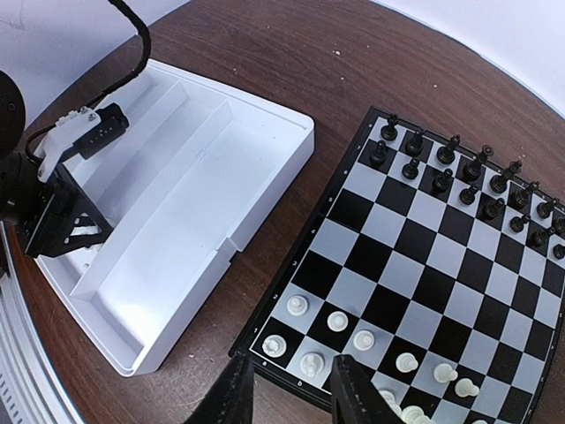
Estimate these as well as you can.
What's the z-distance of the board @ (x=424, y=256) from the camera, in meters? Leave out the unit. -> 0.234
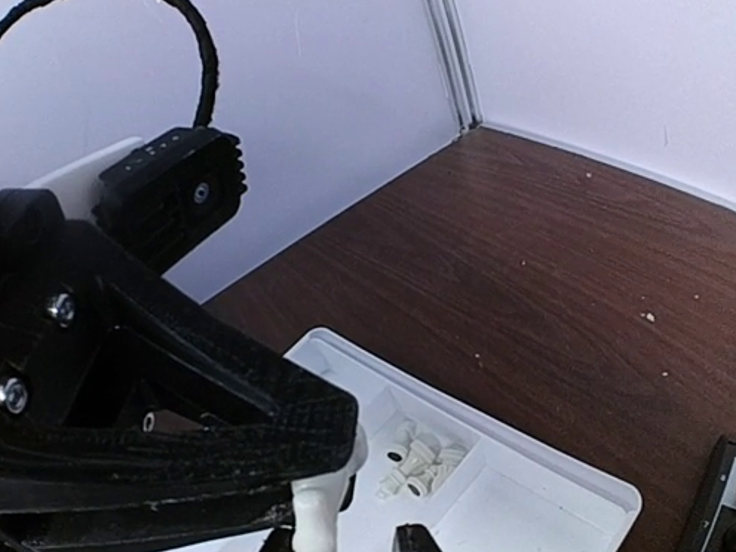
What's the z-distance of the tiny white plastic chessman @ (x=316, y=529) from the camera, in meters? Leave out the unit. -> 0.082
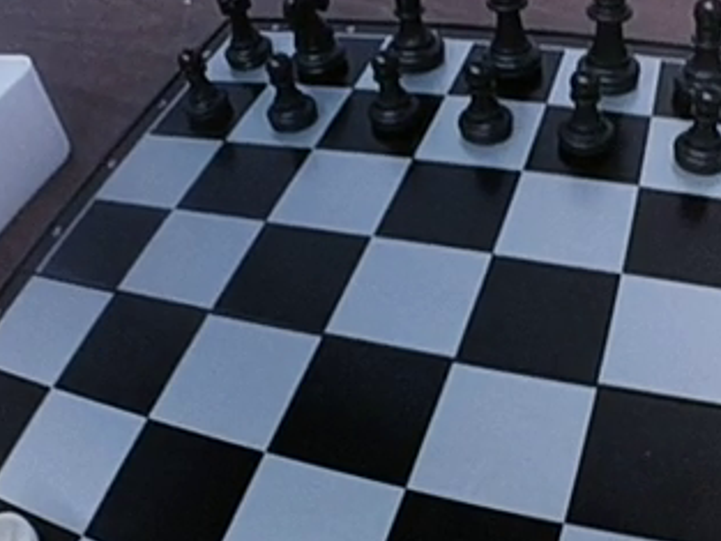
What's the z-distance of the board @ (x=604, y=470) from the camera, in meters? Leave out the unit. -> 0.143
